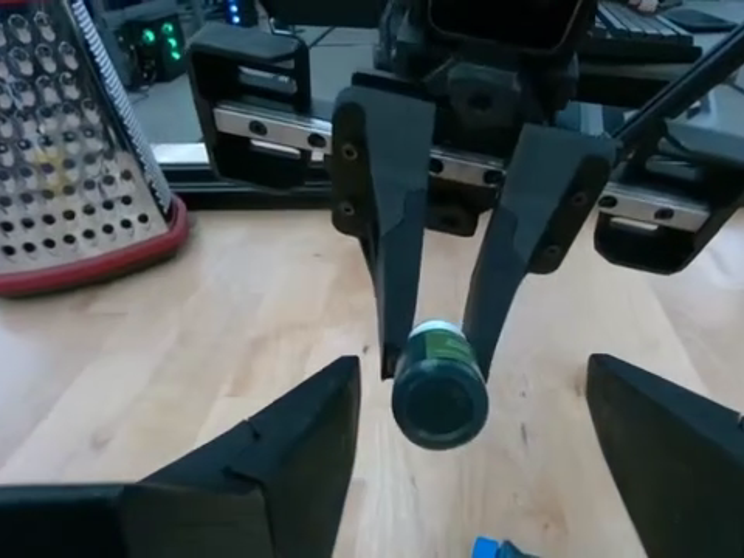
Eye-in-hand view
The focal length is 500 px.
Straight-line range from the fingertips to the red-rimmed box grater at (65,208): 36.7 cm.
